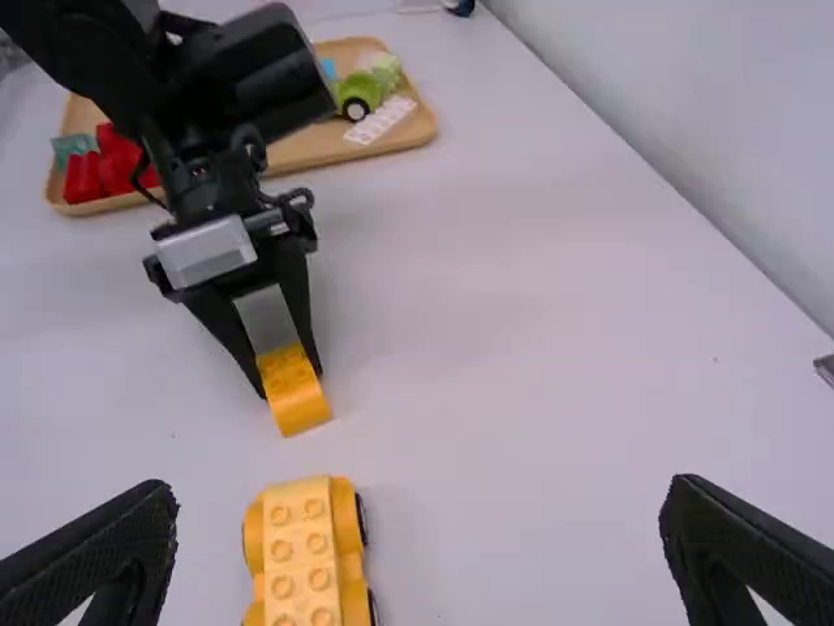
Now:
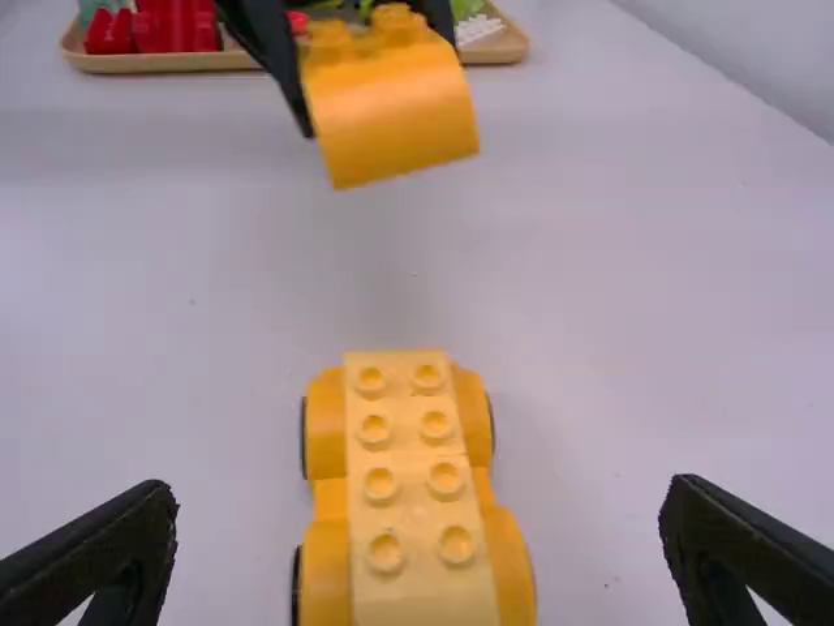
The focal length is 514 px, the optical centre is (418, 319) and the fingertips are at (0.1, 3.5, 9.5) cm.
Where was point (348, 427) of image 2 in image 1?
[265, 547]
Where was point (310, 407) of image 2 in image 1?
[247, 527]
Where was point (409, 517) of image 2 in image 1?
[296, 604]
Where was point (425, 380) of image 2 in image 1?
[310, 510]
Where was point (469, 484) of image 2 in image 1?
[333, 577]
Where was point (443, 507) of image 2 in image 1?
[316, 596]
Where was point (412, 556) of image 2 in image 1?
out of view
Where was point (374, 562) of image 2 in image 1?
out of view
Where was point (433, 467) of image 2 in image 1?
[311, 571]
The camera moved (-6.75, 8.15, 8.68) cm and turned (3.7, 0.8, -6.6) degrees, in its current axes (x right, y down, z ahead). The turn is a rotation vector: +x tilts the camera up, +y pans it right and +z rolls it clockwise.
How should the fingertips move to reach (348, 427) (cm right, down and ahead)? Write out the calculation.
In image 1: (265, 547)
Lens distortion: small
With the camera's turn undone = (265, 547) rotated by (-3.7, -0.8, 6.6) degrees = (224, 569)
Parallax in y = 569 - 427 = 142 px
Pixels from centre = 569 - 319 = 250 px
Depth = (focal length · move down - pixels from centre · move ahead) / parallax = (514 · 8.15 - 250 · 8.68) / 142 = (4189.1 - 2170) / 142 = 2019.1 / 142 = 14.2 cm
Right of the camera = (x - centre x) · depth / focal length = (348 - 418) · 14.2 / 514 = -1.9 cm
Down from the camera = (y - centre y) · depth / focal length = (427 - 319) · 14.2 / 514 = 3.0 cm
From the fingertips = (right, down, depth) - fingertips = (-1.9, 3.0, 14.2) - (0.1, 3.5, 9.5) = (-2.0, -0.5, 4.7) cm
Would the fingertips close on that exact spot? no
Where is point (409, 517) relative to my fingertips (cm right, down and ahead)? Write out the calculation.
In image 1: (296, 604)
Lens distortion: small
With the camera's turn undone = (296, 604) rotated by (-3.7, -0.8, 6.6) degrees = (248, 633)
Parallax in x = 248 - 409 = -161 px
Pixels from centre = 248 - 418 = -170 px
Depth = (focal length · move right - pixels from centre · move ahead) / parallax = (514 · (-6.75) - (-170) · 8.68) / (-161) = (-3469.5 - (-1475.6)) / (-161) = -1993.9 / (-161) = 12.4 cm
Right of the camera = (x - centre x) · depth / focal length = (409 - 418) · 12.4 / 514 = -0.2 cm
Down from the camera = (y - centre y) · depth / focal length = (517 - 319) · 12.4 / 514 = 4.8 cm
From the fingertips = (right, down, depth) - fingertips = (-0.2, 4.8, 12.4) - (0.1, 3.5, 9.5) = (-0.3, 1.3, 2.9) cm
Would the fingertips close on that exact spot? no
